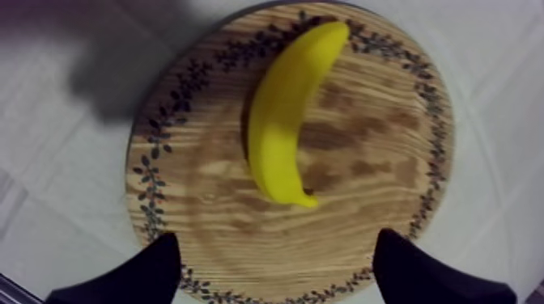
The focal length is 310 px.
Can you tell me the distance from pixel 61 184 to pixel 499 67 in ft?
1.51

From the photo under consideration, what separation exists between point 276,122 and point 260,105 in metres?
0.02

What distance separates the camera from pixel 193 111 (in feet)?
0.70

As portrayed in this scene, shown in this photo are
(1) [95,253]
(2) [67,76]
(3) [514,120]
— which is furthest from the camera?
(3) [514,120]

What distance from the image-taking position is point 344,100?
0.24m

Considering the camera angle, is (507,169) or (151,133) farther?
(507,169)

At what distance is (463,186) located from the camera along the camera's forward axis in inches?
13.01

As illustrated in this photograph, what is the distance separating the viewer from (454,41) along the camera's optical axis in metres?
0.26

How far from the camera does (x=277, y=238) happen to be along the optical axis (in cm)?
27.7

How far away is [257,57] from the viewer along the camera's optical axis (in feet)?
0.69

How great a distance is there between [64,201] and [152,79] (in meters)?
0.13

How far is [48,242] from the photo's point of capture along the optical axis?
0.23 m

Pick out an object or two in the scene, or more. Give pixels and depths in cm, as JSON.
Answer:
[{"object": "board", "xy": [373, 154], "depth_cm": 27.0}, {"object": "banana", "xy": [286, 121], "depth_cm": 21.6}]

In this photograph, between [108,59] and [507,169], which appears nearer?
[108,59]

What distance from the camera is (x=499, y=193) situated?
0.36 m

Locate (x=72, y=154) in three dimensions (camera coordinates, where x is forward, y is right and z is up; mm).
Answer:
(209, -156, 0)

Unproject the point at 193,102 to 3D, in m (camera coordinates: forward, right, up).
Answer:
(0.212, -0.054, 0.037)

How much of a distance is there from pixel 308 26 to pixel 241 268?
218 millimetres
